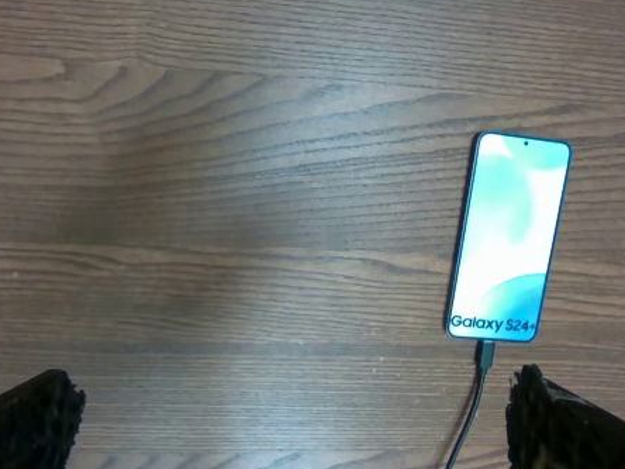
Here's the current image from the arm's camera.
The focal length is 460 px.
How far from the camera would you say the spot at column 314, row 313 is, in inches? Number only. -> 13.6
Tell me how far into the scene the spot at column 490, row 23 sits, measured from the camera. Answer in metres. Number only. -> 0.332
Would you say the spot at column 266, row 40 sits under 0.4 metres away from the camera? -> Yes
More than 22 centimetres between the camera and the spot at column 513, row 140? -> Yes
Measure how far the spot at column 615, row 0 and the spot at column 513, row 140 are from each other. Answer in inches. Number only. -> 5.2
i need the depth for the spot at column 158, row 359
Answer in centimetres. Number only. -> 33.4
